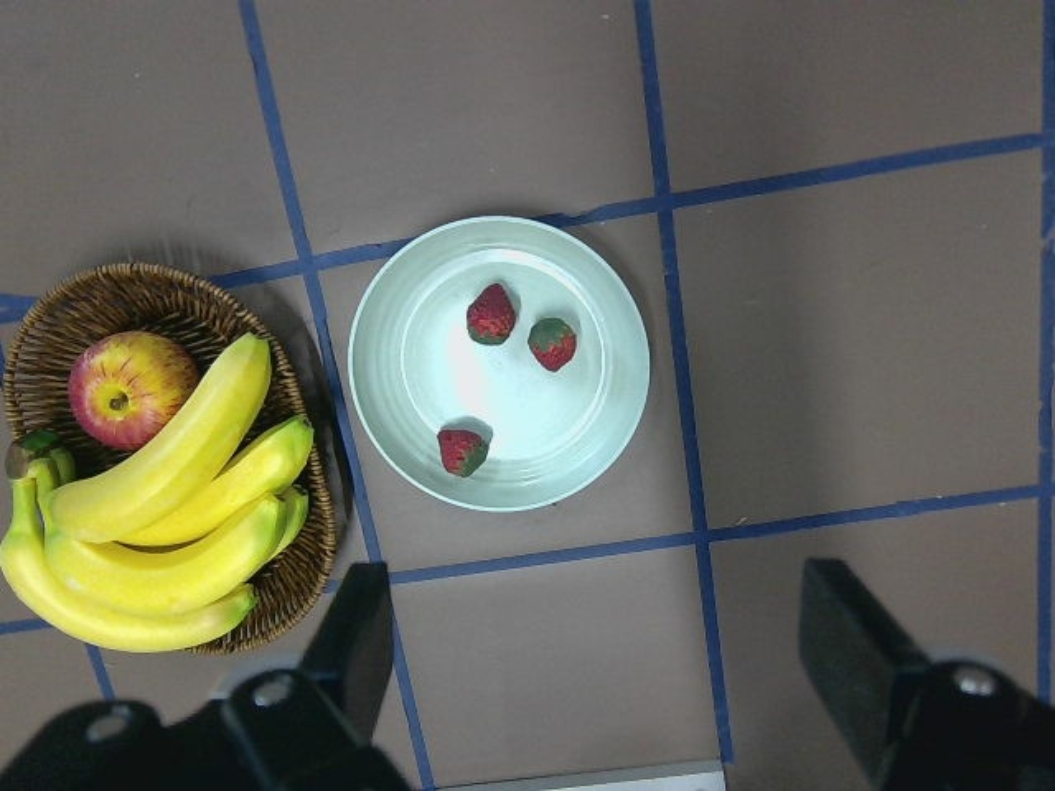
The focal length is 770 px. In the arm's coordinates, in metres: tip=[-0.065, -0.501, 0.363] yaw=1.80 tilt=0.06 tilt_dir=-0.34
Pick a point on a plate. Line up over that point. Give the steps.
Plate: at (557, 427)
Where the gripper would land: (587, 313)
Error right in the picture ~ -0.021 m
Error up in the picture ~ -0.079 m
Picture right, in the arm's axes = (cos(yaw), sin(yaw)) = (cos(1.80), sin(1.80)) = (-0.227, 0.974)
Picture up, in the arm's axes = (-sin(yaw), cos(yaw)) = (-0.974, -0.227)
Move = error right * picture right + error up * picture up = -0.021 * (-0.227, 0.974) + (-0.079) * (-0.974, -0.227) = (0.082, -0.003) m
Target = tip + move = (-0.065, -0.501) + (0.082, -0.003) = (0.017, -0.504) m
Distance to move = sqrt(0.082**2 + (-0.003)**2) = 0.082 m
Already lined up (within 0.02 m)? 0.082 >= 0.02, so no
